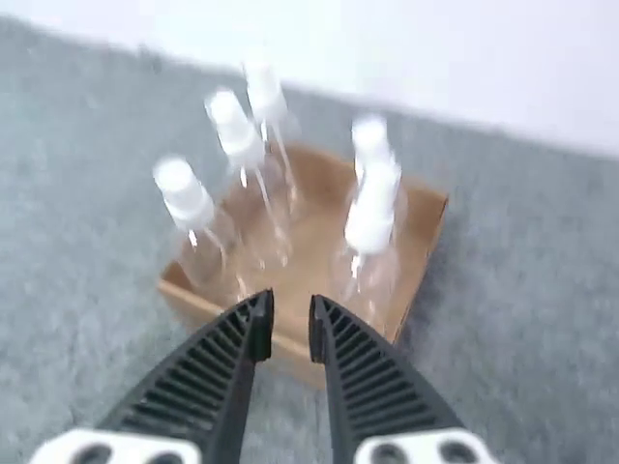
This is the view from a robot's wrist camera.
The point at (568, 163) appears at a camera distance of 0.435 m.
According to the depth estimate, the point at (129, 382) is 0.306 m from the camera.
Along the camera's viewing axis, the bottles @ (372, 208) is 0.239 m out.
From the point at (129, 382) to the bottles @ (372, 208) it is 0.212 m.
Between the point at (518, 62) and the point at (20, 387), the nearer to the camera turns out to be the point at (20, 387).
